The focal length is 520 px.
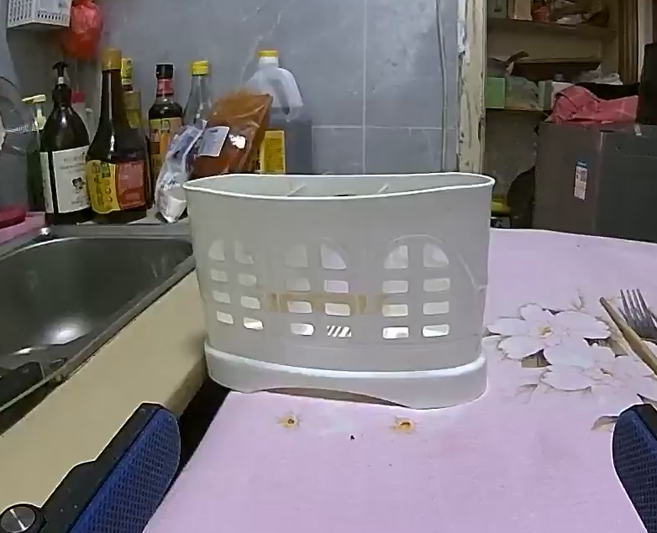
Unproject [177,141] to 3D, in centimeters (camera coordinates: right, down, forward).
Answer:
(-24.1, -19.5, 77.5)

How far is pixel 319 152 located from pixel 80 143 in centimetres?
41.3

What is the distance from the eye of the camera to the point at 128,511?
8.7 cm

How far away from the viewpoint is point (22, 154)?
0.746 metres

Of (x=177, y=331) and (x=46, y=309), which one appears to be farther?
(x=46, y=309)

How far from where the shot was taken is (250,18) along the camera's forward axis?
0.834m

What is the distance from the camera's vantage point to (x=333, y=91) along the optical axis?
854 mm

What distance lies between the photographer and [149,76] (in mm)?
897

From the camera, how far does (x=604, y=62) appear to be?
1856 mm

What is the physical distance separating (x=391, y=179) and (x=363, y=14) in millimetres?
606

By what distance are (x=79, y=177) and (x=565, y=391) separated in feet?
2.479

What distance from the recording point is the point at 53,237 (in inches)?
28.15

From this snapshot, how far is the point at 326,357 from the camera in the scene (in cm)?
30.1

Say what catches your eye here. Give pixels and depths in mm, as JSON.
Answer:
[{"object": "steel sink", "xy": [44, 284], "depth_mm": 697}, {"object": "white slotted utensil holder", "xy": [343, 284], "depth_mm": 282}]

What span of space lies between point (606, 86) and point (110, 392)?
203.6cm

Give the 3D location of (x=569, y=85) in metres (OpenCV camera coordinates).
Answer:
(0.940, -0.727, 1.796)

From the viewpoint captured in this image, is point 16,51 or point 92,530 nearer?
point 92,530

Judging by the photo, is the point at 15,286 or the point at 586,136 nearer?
the point at 15,286
